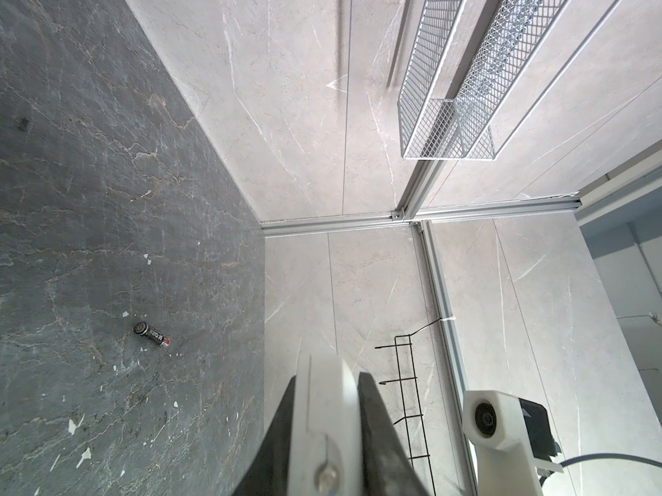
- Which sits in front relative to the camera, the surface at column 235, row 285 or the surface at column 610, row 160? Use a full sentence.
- From the camera's viewpoint, the closer of the surface at column 235, row 285 and the surface at column 610, row 160 is the surface at column 235, row 285.
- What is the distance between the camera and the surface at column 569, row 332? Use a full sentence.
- From the lens, the surface at column 569, row 332 is about 744 millimetres away.
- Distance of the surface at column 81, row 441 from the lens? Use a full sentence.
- The distance between the lens and the surface at column 81, row 441 is 191 millimetres.
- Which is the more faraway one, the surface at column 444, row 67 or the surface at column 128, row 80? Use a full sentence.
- Comparing the surface at column 128, row 80 and the surface at column 444, row 67, the more distant object is the surface at column 444, row 67.
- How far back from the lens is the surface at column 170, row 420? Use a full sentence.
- Along the camera's viewing axis, the surface at column 170, row 420 is 293 millimetres out.
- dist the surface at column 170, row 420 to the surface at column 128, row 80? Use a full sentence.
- As the crow flies, the surface at column 170, row 420 to the surface at column 128, row 80 is 315 millimetres.
